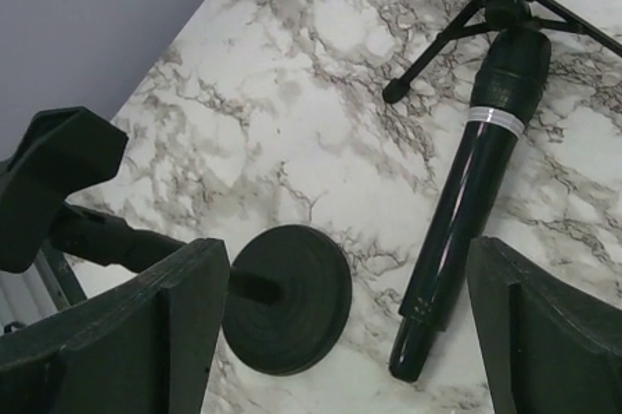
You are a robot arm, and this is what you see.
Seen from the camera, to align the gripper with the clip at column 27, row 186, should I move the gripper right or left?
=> Left.
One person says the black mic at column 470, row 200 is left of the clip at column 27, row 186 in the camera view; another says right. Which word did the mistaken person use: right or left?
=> Left.
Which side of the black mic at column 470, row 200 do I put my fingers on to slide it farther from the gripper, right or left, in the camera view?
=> Left.
